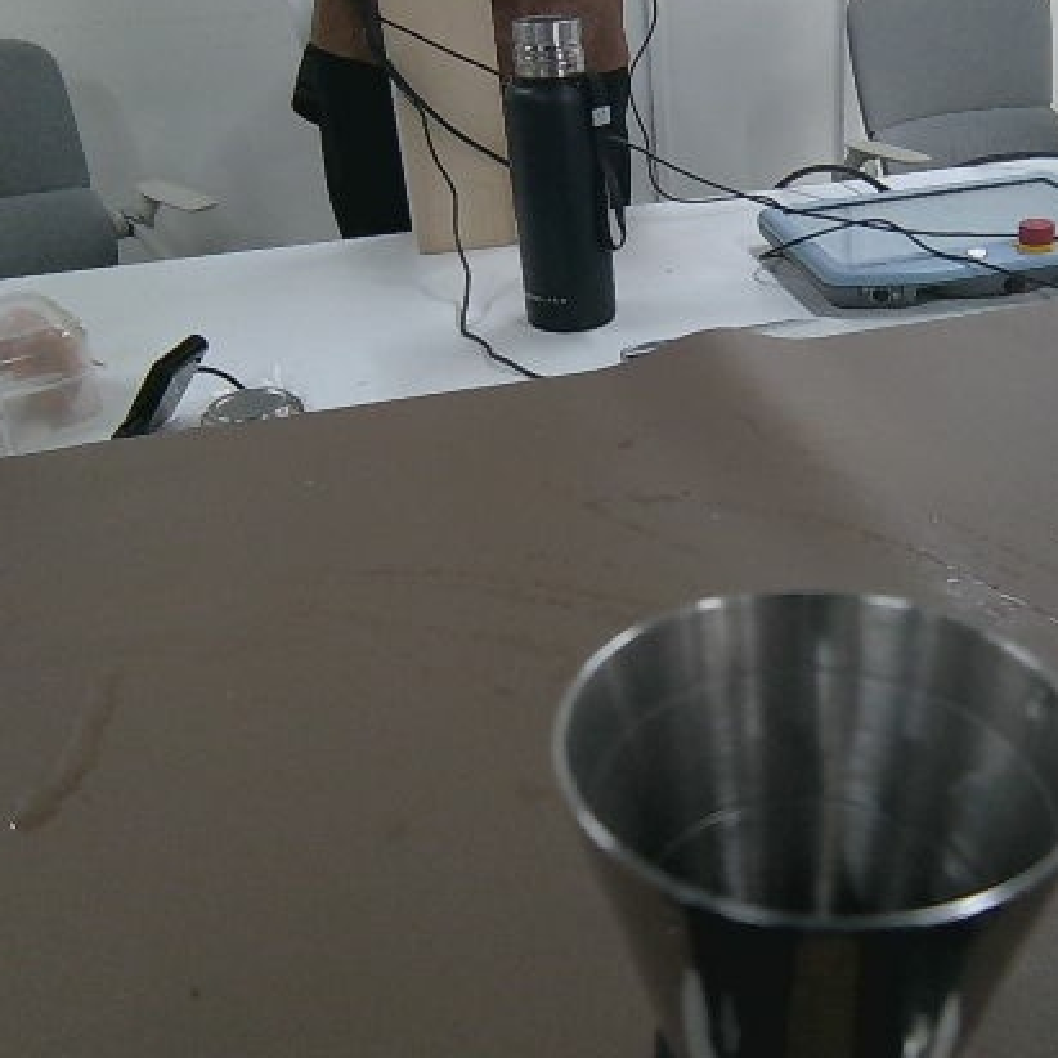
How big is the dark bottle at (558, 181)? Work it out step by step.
Physical span ≈ 22.7 cm
Edges: (541, 16), (574, 331)
Span in pixels = √((574 - 541)² + (331 - 16)²) = 317 px
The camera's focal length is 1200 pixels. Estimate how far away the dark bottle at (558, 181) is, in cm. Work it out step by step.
Depth = focal length × physical span / span in pixels = 1200 × 22.7 / 317 = 85.9 cm
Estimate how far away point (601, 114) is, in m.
0.859
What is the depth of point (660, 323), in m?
0.927
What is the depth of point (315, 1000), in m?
0.254
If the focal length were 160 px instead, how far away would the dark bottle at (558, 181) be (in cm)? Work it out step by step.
Depth = focal length × physical span / span in pixels = 160 × 22.7 / 317 = 11.5 cm
